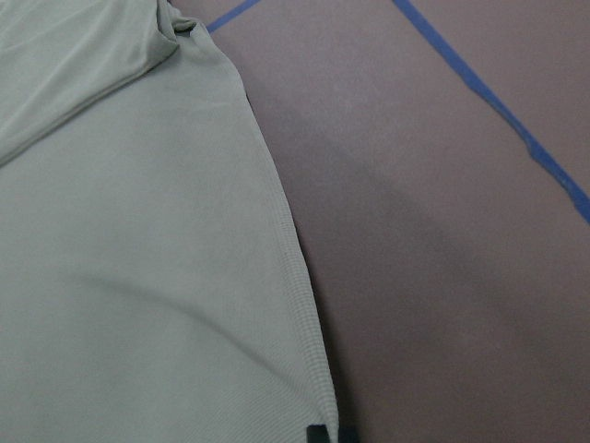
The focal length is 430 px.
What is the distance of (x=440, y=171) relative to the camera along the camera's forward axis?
0.29 metres

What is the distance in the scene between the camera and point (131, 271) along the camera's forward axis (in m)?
0.33

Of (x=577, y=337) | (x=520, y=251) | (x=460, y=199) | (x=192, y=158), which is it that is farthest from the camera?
(x=192, y=158)

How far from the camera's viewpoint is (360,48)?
0.34 meters

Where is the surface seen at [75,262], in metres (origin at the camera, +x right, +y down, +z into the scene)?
(-0.180, 0.035, 0.348)

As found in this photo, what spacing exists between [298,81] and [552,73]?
0.600 feet

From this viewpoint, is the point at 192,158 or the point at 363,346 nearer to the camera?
the point at 363,346

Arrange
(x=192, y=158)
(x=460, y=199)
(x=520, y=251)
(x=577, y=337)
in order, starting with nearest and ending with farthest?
(x=577, y=337) < (x=520, y=251) < (x=460, y=199) < (x=192, y=158)

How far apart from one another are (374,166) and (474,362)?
141mm

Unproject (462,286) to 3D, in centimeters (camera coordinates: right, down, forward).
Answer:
(10.2, 4.1, 26.2)

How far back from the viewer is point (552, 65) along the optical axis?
0.29 metres

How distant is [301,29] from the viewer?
36.4cm

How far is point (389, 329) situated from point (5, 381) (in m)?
0.30

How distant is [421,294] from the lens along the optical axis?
0.874 feet

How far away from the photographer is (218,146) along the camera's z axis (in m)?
0.35

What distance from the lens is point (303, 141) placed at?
32.8cm

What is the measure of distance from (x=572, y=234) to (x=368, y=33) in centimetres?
21.1

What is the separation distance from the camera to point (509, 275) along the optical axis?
25.6 cm

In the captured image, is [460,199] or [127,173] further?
[127,173]

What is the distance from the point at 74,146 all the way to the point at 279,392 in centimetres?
29.2

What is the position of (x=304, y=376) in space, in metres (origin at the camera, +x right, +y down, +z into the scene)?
(0.005, 0.096, 0.262)

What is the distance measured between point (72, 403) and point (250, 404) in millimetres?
138
